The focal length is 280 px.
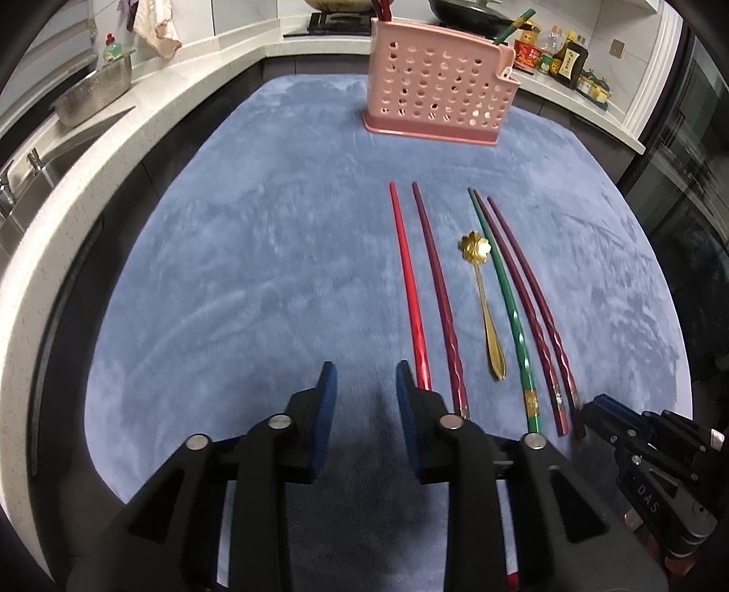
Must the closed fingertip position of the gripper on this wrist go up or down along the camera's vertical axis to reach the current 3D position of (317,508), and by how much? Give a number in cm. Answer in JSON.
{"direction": "down", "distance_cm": 8.9}

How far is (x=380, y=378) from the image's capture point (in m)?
0.17

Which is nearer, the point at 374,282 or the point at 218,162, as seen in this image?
the point at 374,282

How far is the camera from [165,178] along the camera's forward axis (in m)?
0.32

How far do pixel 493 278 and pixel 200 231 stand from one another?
255mm

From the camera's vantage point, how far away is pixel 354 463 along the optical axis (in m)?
0.14

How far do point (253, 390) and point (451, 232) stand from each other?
0.650 ft

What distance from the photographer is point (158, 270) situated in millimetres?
194

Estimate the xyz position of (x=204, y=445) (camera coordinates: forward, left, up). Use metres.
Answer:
(0.062, 0.046, -0.043)

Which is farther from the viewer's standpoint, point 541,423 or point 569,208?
point 569,208

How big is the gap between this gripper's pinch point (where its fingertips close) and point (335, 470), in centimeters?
6.9

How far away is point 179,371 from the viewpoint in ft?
0.52

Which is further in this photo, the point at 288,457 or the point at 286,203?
the point at 286,203

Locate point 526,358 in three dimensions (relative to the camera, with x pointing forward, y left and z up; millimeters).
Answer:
(175, -116, -45)

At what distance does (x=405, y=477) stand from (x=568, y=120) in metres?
1.01

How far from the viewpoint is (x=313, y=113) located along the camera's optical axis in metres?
0.33

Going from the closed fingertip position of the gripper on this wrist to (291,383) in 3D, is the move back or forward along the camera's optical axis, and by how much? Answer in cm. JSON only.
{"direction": "forward", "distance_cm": 3.2}

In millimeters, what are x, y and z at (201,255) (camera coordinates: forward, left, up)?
(203, 136, 33)

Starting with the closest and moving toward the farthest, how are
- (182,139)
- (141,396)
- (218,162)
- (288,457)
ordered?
(288,457), (141,396), (218,162), (182,139)

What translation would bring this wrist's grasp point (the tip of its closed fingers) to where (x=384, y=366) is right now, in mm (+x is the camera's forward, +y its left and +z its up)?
(41, -12, -9)

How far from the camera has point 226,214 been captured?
22.6 centimetres

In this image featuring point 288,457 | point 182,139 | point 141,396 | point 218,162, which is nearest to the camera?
point 288,457

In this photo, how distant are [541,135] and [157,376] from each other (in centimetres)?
63.4

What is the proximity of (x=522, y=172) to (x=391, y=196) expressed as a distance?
0.20 meters

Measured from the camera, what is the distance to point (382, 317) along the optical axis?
7.40 inches

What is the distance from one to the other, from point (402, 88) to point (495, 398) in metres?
0.32

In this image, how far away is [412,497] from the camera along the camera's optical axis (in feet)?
0.43
